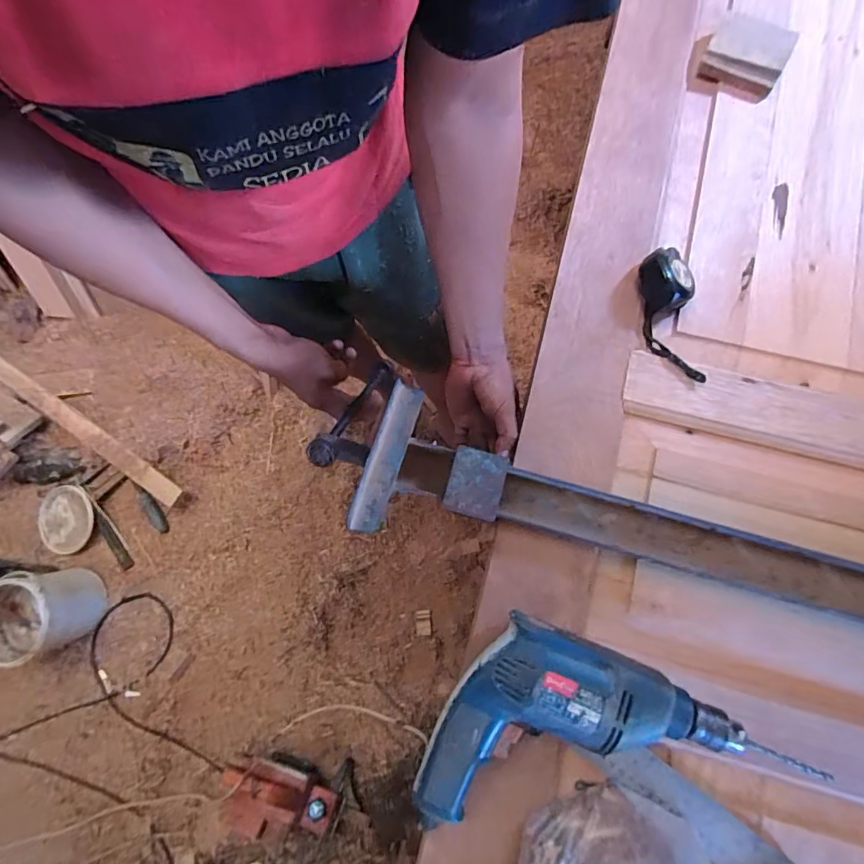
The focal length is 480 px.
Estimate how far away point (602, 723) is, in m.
0.36
